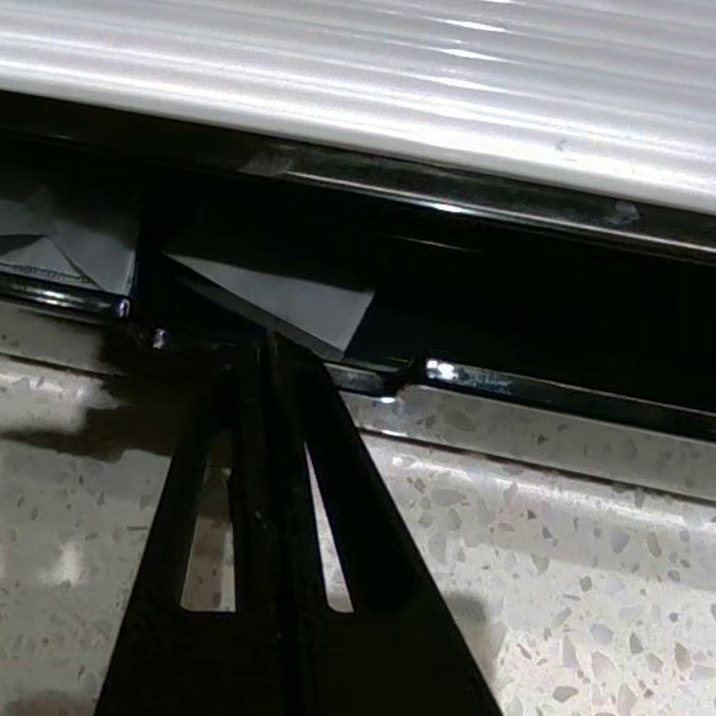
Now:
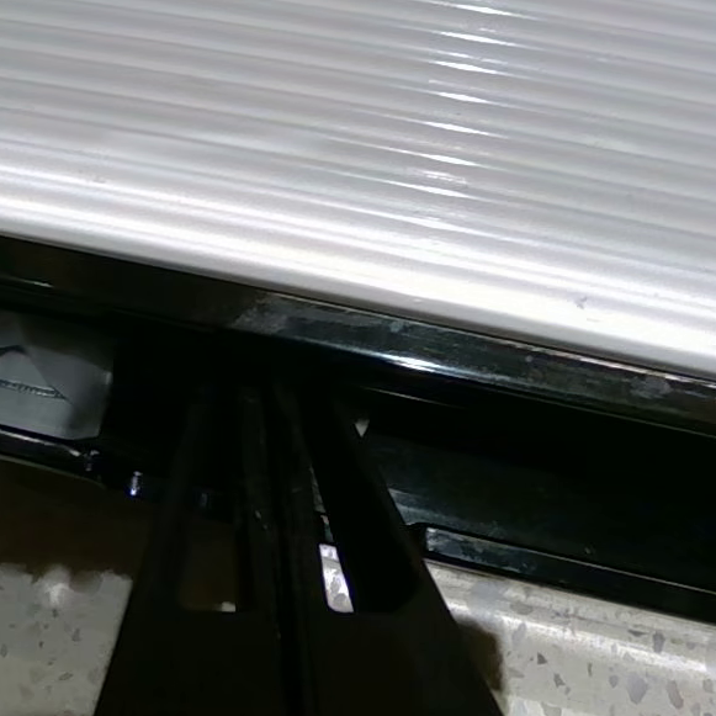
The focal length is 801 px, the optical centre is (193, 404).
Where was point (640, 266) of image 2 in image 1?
[614, 112]
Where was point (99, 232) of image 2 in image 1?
[123, 91]
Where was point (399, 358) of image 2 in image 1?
[393, 191]
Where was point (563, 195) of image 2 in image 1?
[546, 50]
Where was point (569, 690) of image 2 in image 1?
[557, 542]
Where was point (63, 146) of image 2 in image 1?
[88, 15]
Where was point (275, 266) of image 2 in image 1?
[283, 118]
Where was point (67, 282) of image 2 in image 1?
[94, 136]
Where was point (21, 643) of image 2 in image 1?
[50, 508]
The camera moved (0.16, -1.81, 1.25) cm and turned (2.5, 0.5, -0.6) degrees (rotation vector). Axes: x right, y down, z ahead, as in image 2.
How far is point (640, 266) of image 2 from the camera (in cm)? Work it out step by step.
Same point in image 1: (614, 112)
Lens distortion: small
Without the rotation = (614, 112) rotated by (-2.5, -0.5, 0.6) degrees = (602, 156)
Shift in y = 156 − 266 = -110 px
Pixels from centre = 156 − 404 = -248 px
Depth = (focal length × move down − pixels from centre × move ahead) / shift = (801 × (-1.81) − (-248) × 1.25) / (-110) = (-1449.81 − (-310)) / (-110) = -1139.81 / (-110) = 10.4 cm
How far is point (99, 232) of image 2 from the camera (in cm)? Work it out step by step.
Same point in image 1: (123, 91)
Lens distortion: small
Without the rotation = (123, 91) rotated by (-2.5, -0.5, 0.6) degrees = (120, 130)
Shift in y = 130 − 232 = -102 px
Pixels from centre = 130 − 404 = -274 px
Depth = (focal length × move down − pixels from centre × move ahead) / shift = (801 × (-1.81) − (-274) × 1.25) / (-102) = (-1449.81 − (-342.5)) / (-102) = -1107.31 / (-102) = 10.9 cm
